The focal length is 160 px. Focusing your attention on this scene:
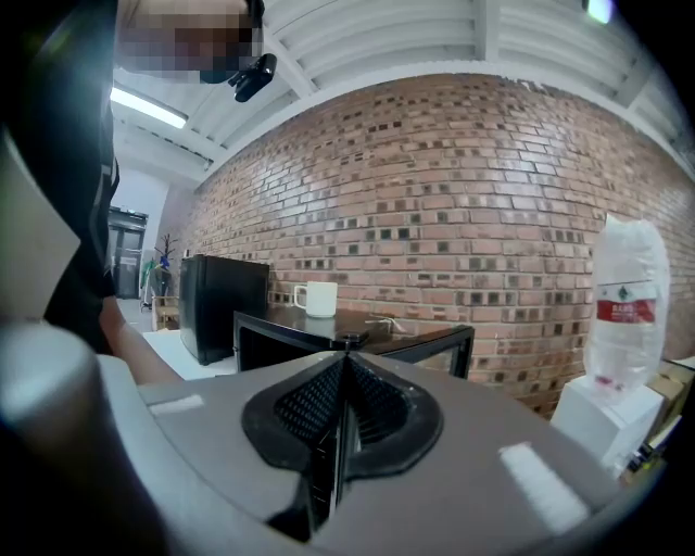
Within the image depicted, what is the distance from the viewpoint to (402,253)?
614mm

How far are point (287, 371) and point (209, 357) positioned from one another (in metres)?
0.832

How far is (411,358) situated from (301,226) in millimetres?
787

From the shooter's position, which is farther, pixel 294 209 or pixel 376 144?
pixel 294 209

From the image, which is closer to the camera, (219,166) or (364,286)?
(364,286)

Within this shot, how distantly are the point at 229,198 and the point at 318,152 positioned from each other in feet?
3.296

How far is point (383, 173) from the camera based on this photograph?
0.664 m

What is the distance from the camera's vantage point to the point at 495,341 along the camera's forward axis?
17.64 inches

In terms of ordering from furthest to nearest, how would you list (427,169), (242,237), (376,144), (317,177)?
(242,237)
(317,177)
(376,144)
(427,169)

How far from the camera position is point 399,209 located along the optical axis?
629 mm

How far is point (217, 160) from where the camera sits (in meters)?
1.588

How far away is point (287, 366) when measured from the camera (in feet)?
0.264

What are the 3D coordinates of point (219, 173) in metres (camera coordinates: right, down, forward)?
(-1.525, -1.205, 1.479)

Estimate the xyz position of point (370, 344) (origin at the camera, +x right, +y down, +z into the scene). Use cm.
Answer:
(3.7, 11.6, 25.6)

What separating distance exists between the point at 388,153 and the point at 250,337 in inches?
35.83

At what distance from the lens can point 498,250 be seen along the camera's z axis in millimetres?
467

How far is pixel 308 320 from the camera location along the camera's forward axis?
0.387 m
